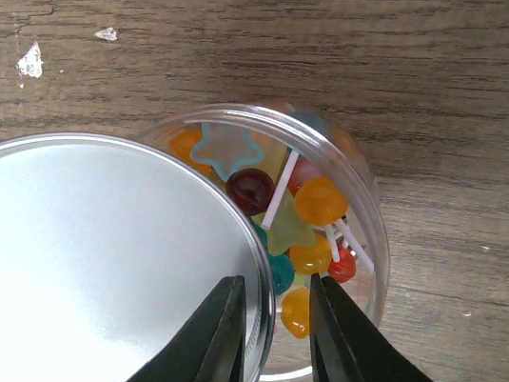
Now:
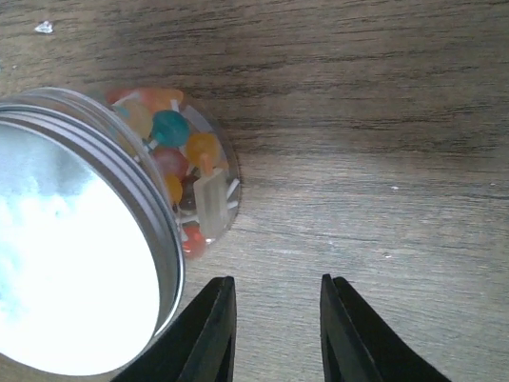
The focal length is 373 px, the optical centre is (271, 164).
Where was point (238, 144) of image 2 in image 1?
hidden
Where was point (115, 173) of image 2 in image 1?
moved
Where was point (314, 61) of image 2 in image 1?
[420, 112]
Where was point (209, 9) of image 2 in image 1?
[311, 42]
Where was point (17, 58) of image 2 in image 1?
[67, 62]
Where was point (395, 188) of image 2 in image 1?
[486, 248]
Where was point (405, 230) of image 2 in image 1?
[490, 290]
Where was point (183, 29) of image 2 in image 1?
[277, 59]
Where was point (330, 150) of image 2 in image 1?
[423, 204]
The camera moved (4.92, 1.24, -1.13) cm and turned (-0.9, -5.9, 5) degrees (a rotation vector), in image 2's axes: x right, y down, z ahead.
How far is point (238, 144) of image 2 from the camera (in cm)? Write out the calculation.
Same point in image 1: hidden, so can't triangulate
Estimated depth ≈ 15.5 cm
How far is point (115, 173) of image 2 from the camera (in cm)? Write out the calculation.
Same point in image 1: it moved, so can't triangulate
Estimated depth ≈ 9.1 cm
